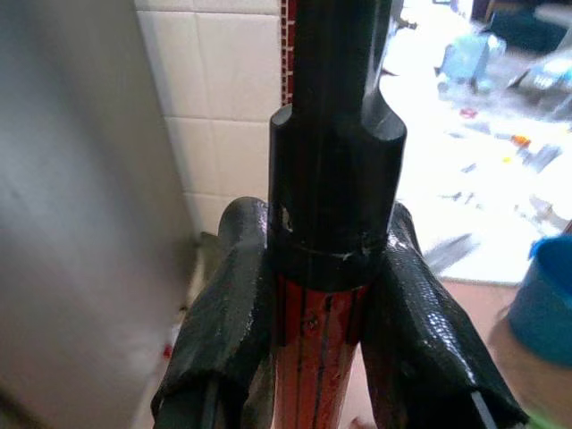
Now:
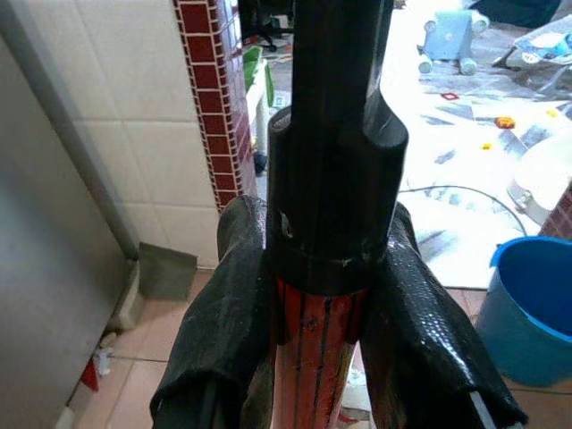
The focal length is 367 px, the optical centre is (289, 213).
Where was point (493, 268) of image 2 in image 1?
[531, 260]
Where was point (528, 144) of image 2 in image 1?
[544, 160]
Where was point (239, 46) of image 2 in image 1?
hidden
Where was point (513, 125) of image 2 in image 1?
[529, 143]
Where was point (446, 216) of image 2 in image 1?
[473, 220]
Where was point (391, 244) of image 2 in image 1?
on the gripper
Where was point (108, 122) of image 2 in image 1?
[197, 120]
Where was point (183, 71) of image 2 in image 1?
[277, 78]
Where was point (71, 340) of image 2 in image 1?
[158, 311]
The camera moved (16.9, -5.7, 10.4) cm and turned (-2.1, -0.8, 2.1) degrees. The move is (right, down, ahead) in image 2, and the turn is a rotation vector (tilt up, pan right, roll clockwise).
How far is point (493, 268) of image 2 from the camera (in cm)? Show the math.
In image 1: (531, 260)
Lens distortion: small
With the camera's turn undone = (531, 260) rotated by (2.1, 0.8, -2.1) degrees = (539, 238)
Shift in x = 539 − 493 = 46 px
Pixels from centre = 539 − 289 = 250 px
Depth = (focal length × move right − pixels from centre × move ahead) / shift = (367 × 16.9 − 250 × 10.4) / 46 = (6202.3 − 2600) / 46 = 3602.3 / 46 = 78.3 cm
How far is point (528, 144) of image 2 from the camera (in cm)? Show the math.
In image 1: (544, 160)
Lens distortion: small
With the camera's turn undone = (544, 160) rotated by (2.1, 0.8, -2.1) degrees = (551, 136)
Shift in x = 551 − 528 = 23 px
Pixels from centre = 551 − 289 = 262 px
Depth = (focal length × move right − pixels from centre × move ahead) / shift = (367 × 16.9 − 262 × 10.4) / 23 = (6202.3 − 2724.8) / 23 = 3477.5 / 23 = 151.2 cm
